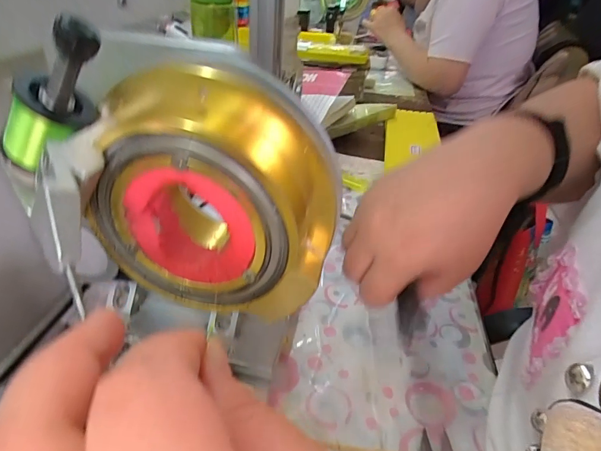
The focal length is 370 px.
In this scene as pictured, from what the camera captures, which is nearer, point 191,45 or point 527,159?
point 191,45

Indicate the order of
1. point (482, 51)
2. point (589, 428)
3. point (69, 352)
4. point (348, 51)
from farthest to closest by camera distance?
point (482, 51) → point (348, 51) → point (589, 428) → point (69, 352)

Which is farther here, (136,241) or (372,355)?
(372,355)

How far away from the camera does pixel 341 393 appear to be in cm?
26.1

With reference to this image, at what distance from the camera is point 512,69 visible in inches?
34.69

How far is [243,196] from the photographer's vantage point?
142 mm

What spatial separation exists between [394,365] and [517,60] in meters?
0.87

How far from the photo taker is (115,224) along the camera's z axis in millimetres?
165

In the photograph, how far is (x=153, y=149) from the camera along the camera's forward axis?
0.14 meters

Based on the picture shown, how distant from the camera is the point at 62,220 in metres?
0.12

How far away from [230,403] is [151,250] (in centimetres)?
10.1

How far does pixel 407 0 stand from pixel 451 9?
1.64 metres

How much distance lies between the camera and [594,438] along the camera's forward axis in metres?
0.15

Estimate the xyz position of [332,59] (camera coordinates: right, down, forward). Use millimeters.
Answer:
(55, -300, 692)

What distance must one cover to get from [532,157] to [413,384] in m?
0.17

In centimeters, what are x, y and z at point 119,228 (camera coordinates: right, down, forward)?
(-8.2, 0.2, 16.6)

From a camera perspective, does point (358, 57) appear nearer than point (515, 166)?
No

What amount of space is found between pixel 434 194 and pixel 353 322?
0.13m

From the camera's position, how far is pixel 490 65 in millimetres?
841

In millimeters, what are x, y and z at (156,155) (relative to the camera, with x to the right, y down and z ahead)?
(-55, -26, 140)

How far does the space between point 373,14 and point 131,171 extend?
921mm

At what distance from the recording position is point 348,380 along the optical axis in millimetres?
269

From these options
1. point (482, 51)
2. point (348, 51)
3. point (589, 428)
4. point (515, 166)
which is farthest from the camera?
point (482, 51)
